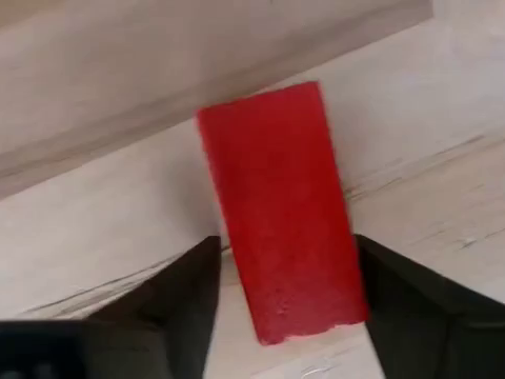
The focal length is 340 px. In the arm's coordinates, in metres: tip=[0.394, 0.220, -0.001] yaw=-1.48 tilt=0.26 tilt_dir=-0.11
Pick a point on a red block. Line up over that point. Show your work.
Red block: pixel (282, 212)
Where the gripper would land: (290, 248)
Gap right in the image ≈ -0.006 m
Gap up in the image ≈ 0.017 m
Image right, in the arm's axes = (cos(yaw), sin(yaw)) = (cos(-1.48), sin(-1.48)) = (0.091, -0.996)
Image up, in the arm's axes = (-sin(yaw), cos(yaw)) = (0.996, 0.091)
Move = gap right × image right + gap up × image up = -0.006 × (0.091, -0.996) + 0.017 × (0.996, 0.091) = (0.016, 0.008) m
Goal = tip + move = (0.394, 0.220) + (0.016, 0.008) = (0.410, 0.228) m
Length of the move = √(0.016² + 0.008²) = 0.018 m
Lined up before moving (within 0.02 m)? 0.018 < 0.02, so yes
